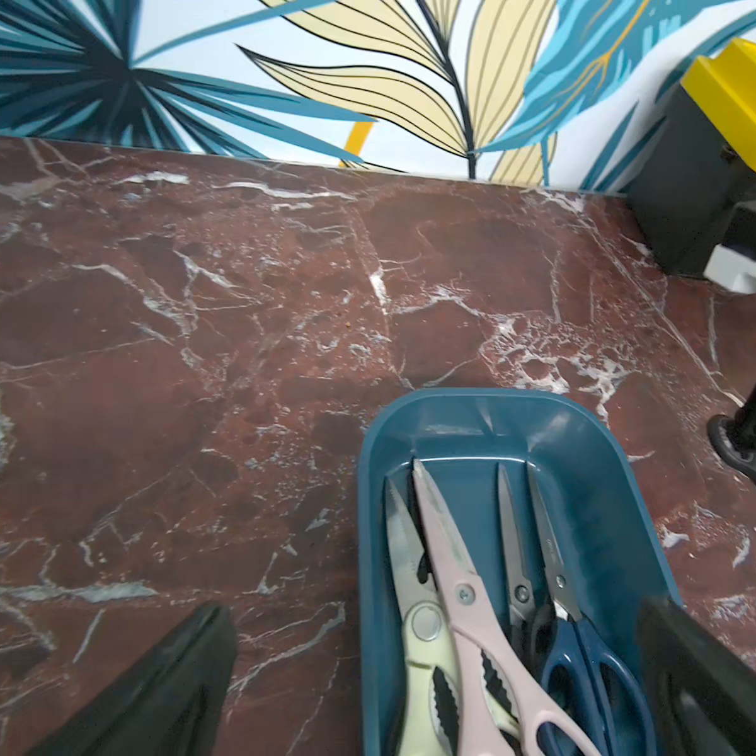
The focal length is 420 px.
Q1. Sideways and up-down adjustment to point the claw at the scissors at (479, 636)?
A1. To face the scissors at (479, 636) head-on, the hand should translate 2.3 cm right and 12.5 cm down.

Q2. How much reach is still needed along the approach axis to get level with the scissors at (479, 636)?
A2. Depth-wise, along the approach, the scissors at (479, 636) lies in front of the fingers by 7.7 cm.

